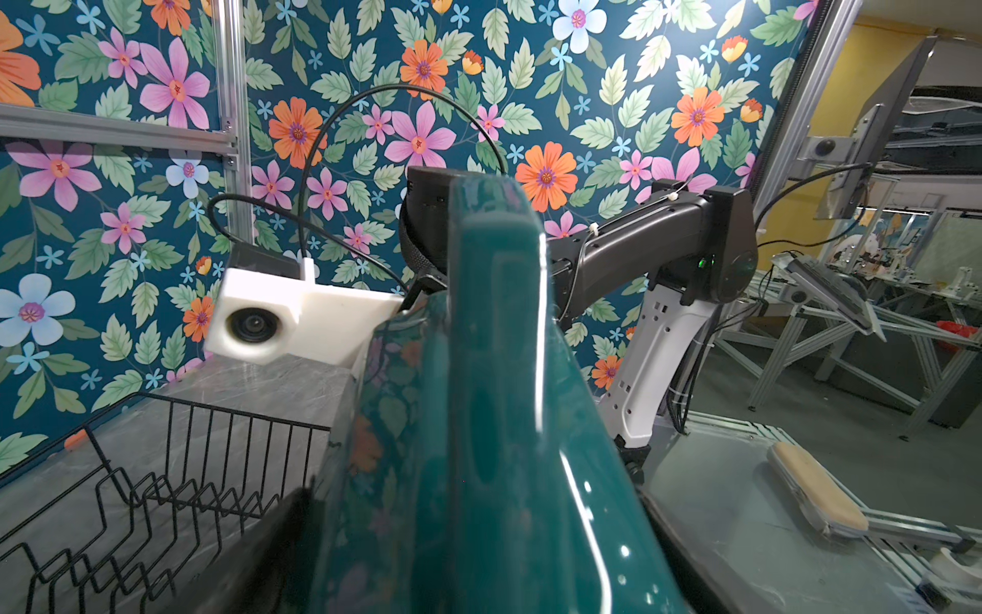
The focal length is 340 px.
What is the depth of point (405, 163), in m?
0.687
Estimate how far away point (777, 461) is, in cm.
66.5
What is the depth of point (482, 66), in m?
0.620
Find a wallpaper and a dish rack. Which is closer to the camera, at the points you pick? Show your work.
Wallpaper: pixel (615, 94), depth ≈ 61.9 cm
Dish rack: pixel (158, 523), depth ≈ 41.0 cm
Depths: 41.0 < 61.9
Closer: dish rack
